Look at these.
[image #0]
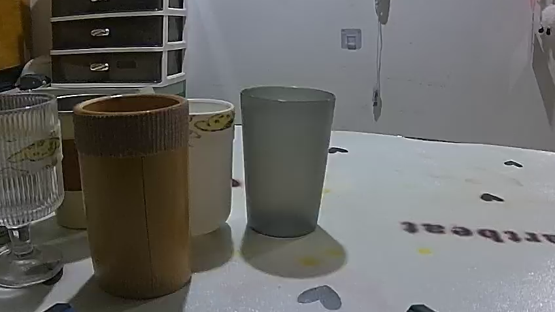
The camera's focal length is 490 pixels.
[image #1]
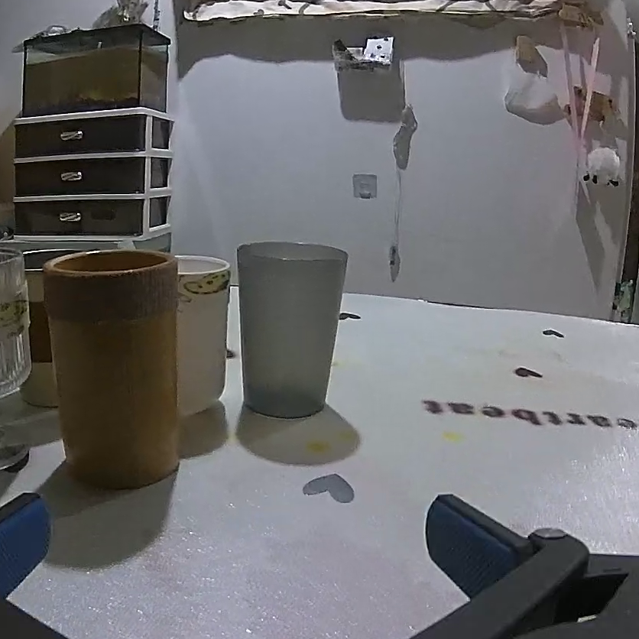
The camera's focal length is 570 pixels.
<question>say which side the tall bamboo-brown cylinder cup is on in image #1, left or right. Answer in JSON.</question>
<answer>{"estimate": "left"}</answer>
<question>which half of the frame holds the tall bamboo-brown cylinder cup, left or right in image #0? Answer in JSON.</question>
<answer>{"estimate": "left"}</answer>
